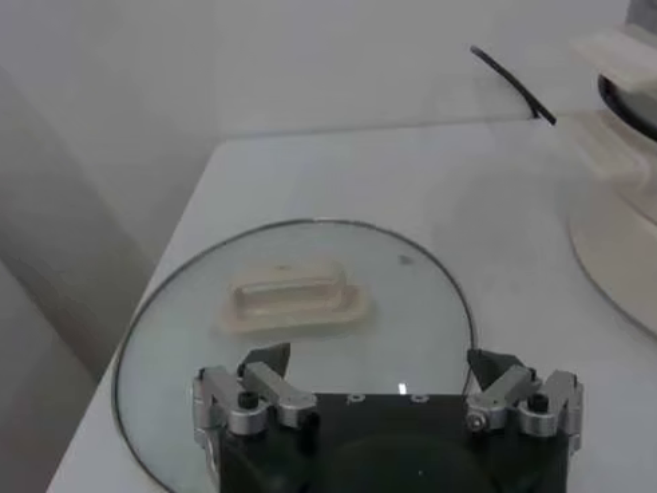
Measure how far point (x=486, y=162) and point (x=142, y=165) are from each other. (Unit: cm) Tell me briefly.
Answer: Roughly 47.0 cm in a straight line.
What's the distance between point (x=0, y=182) and point (x=415, y=86), in cm? Answer in a sentence.
Answer: They're about 60.1 cm apart.
In this picture, how far from the camera is point (x=646, y=125), in cm? Answer in a sentence.
Answer: Point (x=646, y=125) sits about 26.3 cm away.
